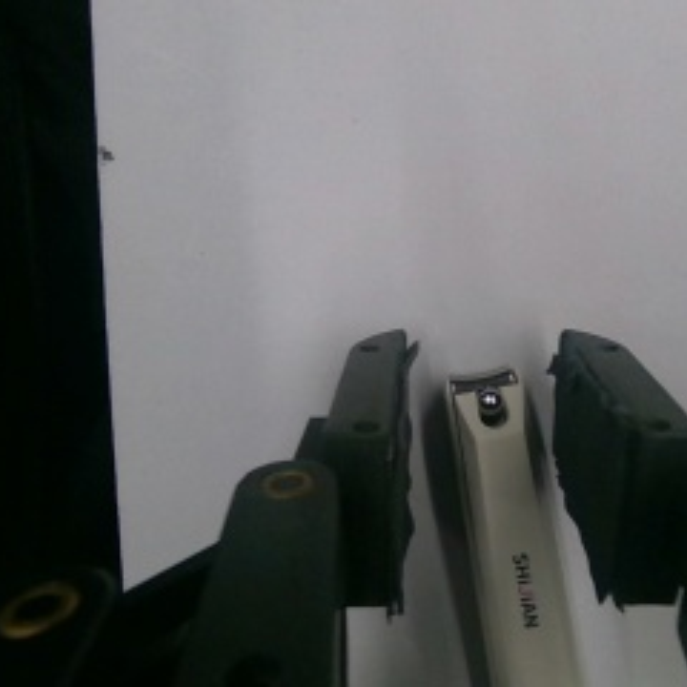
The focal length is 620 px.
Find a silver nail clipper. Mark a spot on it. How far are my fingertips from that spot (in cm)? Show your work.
Where the fingertips would meet: at (477, 379), depth ≈ 11.2 cm
Silver nail clipper: at (508, 528), depth ≈ 9.4 cm
Forward = object depth − fingertip depth = 9.4 − 11.2 = -1.8 cm
Right of the fingertips ≈ 0.3 cm
Down from the fingertips ≈ 2.2 cm
Distance = √(forward² + right² + down²) = √((-1.8)² + 0.3² + 2.2²) = 2.9 cm
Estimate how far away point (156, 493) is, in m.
0.11
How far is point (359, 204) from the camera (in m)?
0.12
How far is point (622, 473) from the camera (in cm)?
6.8
